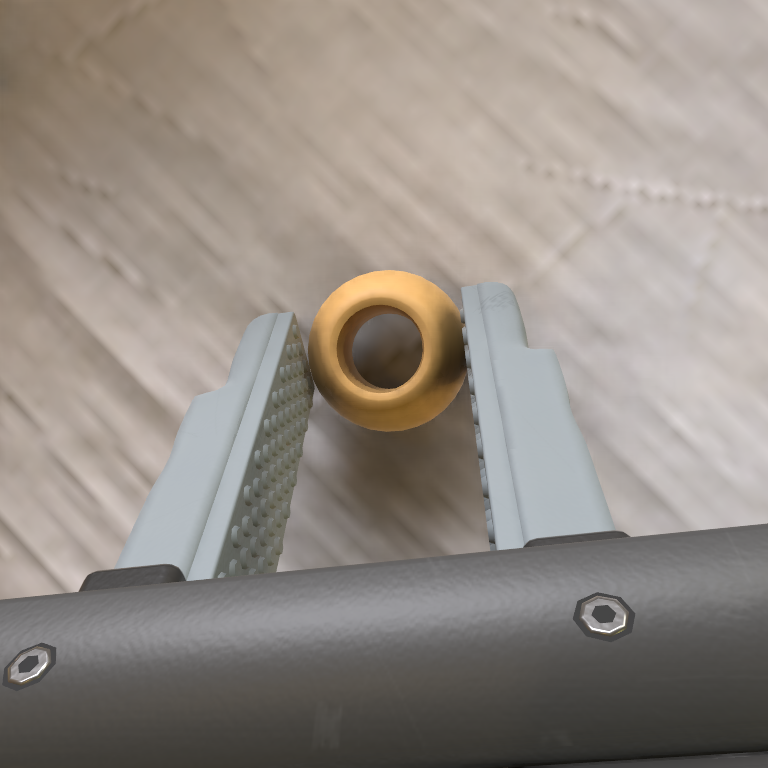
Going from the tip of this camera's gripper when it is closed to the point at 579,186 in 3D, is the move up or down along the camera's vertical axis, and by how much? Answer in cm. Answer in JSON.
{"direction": "up", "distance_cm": 3.6}

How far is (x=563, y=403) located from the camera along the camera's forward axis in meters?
0.105

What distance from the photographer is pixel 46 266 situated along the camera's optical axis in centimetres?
17.7

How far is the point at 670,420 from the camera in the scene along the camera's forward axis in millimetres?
161

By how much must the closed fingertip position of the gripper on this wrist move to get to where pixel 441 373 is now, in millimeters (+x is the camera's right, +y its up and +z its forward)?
(11, -7, -10)

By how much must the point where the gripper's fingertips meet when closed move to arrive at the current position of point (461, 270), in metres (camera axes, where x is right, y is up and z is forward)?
(0.018, 0.017, 0.014)

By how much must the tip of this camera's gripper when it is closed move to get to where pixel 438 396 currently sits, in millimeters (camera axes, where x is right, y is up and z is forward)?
(11, -12, -6)

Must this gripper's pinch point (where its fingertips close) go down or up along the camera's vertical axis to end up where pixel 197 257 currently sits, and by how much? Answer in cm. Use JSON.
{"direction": "up", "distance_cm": 2.1}

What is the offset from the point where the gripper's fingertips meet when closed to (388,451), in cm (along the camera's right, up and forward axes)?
(0.1, -2.6, 1.7)

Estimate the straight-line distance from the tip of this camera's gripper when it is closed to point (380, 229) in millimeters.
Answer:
31

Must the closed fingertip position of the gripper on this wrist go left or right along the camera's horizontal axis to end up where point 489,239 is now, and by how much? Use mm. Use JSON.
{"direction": "right", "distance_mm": 24}

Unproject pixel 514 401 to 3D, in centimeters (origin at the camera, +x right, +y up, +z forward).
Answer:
(2.0, -0.3, 10.6)

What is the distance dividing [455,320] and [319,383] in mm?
31

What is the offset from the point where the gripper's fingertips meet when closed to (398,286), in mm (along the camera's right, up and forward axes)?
(3, 10, -9)

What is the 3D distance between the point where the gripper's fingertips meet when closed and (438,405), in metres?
0.018

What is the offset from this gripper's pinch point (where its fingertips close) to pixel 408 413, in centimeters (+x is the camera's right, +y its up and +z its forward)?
(0.5, -1.6, -0.7)

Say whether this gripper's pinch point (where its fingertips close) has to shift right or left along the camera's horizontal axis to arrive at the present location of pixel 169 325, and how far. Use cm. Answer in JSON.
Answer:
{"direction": "left", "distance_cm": 5.3}

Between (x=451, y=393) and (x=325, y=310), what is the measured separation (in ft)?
0.104

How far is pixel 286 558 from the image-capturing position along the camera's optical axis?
6.77 inches

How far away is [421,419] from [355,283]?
0.032 m
